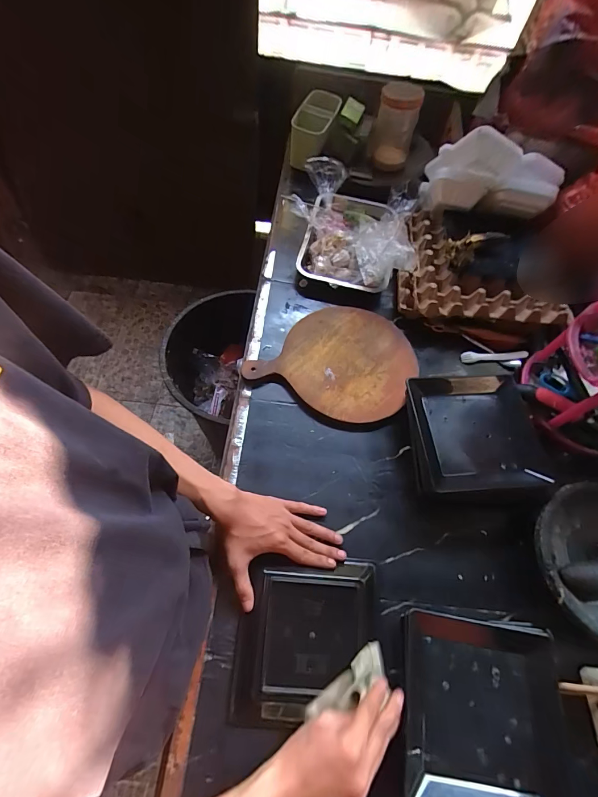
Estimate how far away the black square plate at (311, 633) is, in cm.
47.3
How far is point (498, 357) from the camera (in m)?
0.715
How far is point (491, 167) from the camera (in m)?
0.730
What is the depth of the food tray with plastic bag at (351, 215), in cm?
76.8
